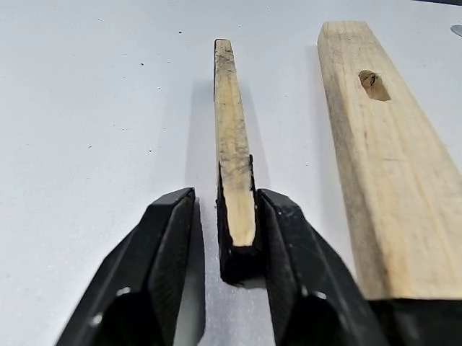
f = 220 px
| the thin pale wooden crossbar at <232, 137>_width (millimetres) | 14 |
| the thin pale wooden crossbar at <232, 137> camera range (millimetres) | 95 |
